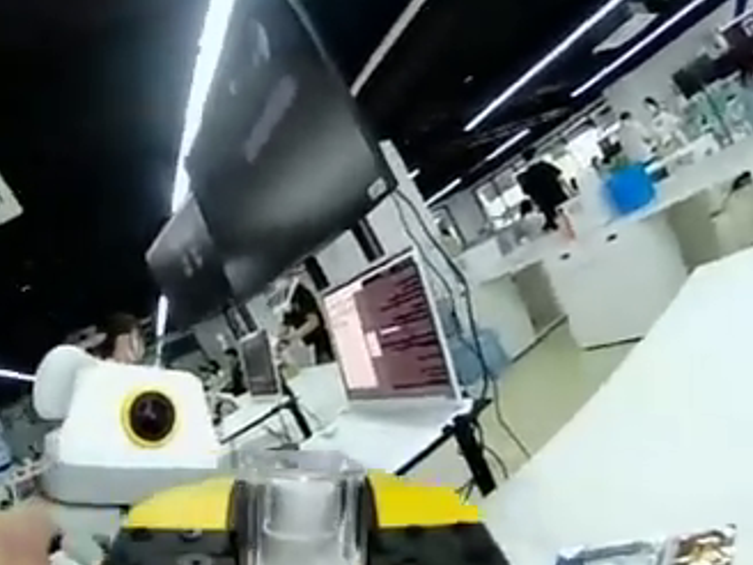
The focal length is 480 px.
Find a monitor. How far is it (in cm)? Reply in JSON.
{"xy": [386, 334], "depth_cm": 76.0}
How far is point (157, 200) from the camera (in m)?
4.029
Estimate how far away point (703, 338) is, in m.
0.593
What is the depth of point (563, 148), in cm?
495.1
